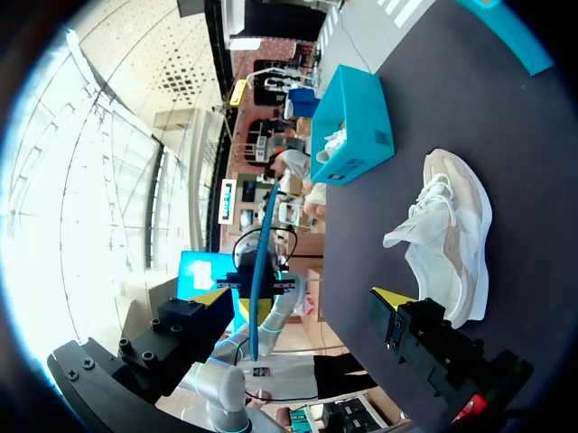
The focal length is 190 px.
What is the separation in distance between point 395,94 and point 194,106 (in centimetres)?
720.7

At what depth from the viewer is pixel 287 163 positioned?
196.6 centimetres

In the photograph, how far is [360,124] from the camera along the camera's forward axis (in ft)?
1.335

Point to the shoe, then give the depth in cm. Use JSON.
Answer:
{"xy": [447, 234], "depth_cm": 17.6}

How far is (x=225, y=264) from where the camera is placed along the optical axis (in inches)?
57.96

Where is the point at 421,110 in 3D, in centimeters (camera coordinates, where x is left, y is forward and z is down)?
(-26.7, 30.7, -24.8)

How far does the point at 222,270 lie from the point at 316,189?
1.258 m

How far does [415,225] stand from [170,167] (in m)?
6.993

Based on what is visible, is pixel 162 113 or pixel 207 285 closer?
pixel 207 285

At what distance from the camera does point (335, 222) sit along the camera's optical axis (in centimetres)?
84.7

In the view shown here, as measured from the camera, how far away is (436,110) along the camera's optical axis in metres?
0.263

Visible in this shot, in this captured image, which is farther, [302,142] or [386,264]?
[302,142]

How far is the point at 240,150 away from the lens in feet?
23.022

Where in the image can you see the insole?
(263, 262)

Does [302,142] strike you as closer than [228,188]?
Yes

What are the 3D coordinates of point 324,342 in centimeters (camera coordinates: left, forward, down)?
(-41.6, 290.9, 216.4)

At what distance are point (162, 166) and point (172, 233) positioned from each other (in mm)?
2317

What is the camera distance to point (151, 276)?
4.439m

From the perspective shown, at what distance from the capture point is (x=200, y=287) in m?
1.354
